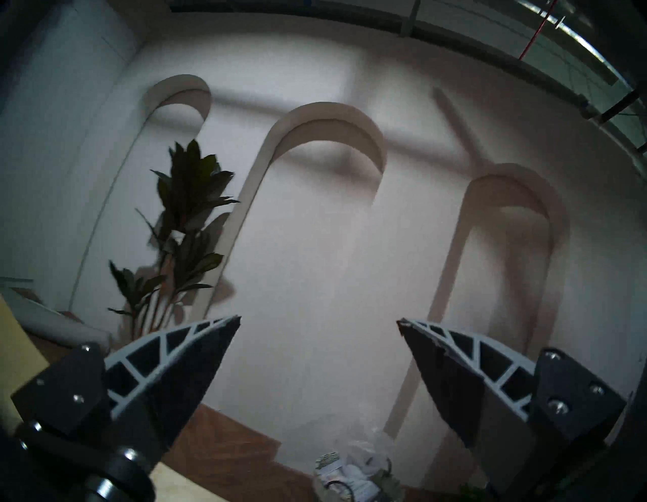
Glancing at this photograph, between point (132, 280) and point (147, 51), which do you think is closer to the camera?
point (132, 280)

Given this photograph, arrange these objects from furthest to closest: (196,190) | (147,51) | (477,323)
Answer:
1. (147,51)
2. (477,323)
3. (196,190)

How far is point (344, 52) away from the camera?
1.624 m

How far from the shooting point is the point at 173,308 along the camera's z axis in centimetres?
144.7

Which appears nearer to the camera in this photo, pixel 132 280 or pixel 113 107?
pixel 132 280

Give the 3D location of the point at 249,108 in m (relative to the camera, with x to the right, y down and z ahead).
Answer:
(-0.486, -0.964, 1.601)

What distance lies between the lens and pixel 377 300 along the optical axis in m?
1.348

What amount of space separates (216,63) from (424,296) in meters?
2.231

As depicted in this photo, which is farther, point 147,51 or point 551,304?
point 147,51

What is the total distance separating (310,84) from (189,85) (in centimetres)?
107.6

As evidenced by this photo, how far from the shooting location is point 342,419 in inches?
49.86

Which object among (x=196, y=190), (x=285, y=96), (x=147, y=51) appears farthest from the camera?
(x=147, y=51)

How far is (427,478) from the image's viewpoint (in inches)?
51.74

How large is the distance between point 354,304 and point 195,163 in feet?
3.705

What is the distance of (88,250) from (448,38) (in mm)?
3355

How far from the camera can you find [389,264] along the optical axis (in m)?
1.371

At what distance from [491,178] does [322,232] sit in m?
1.234

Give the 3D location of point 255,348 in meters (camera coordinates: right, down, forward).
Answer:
(-0.415, 0.637, 1.540)

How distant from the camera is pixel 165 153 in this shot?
71.42 inches

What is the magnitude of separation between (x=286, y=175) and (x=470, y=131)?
125.4cm

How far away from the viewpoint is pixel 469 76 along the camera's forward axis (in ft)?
4.991

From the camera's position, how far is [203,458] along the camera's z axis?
1074 millimetres

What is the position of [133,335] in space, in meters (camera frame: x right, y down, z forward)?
(-1.082, 0.496, 1.279)
